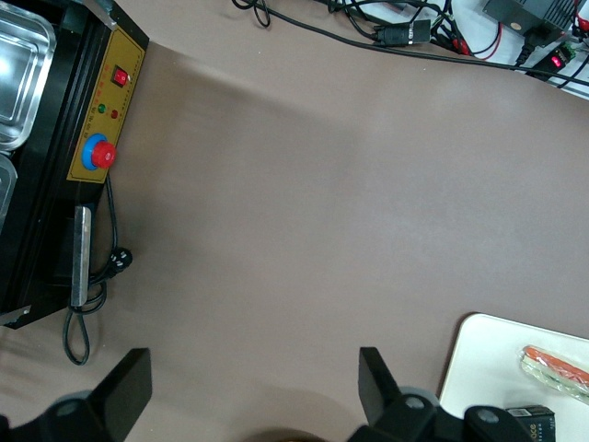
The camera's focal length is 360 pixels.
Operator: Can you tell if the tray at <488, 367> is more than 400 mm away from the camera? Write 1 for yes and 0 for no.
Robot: 1
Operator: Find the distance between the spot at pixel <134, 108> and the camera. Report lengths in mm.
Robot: 558 mm
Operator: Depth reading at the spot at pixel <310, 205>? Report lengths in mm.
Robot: 581 mm
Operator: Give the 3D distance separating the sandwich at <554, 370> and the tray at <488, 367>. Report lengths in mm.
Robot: 96 mm
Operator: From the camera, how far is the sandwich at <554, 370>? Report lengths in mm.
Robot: 574 mm
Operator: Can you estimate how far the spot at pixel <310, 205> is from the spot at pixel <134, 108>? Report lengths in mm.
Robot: 317 mm
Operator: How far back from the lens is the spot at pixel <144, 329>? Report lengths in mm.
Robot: 587 mm
